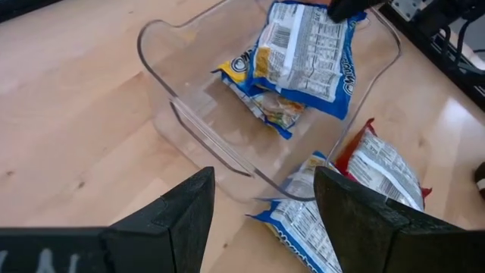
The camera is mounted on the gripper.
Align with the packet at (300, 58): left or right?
Looks like right.
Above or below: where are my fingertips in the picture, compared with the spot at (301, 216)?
In the picture, the fingertips are above the spot at (301, 216).
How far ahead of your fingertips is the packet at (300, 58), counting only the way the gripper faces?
17.6 cm more.
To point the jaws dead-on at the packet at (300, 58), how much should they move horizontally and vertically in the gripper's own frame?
Move 4.8 cm right and 4.7 cm up.
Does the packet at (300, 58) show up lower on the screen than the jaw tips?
No.
